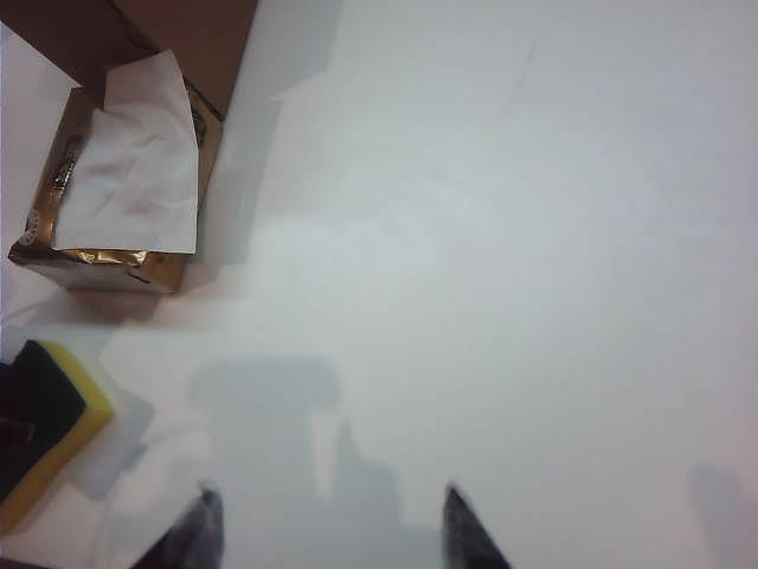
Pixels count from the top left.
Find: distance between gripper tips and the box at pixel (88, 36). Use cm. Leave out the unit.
35.8
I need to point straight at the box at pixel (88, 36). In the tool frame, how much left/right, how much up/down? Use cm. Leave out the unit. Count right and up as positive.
(-18.5, 3.6)
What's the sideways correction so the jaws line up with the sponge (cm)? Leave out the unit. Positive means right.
-20.9
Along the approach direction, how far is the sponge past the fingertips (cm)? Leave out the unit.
19.0
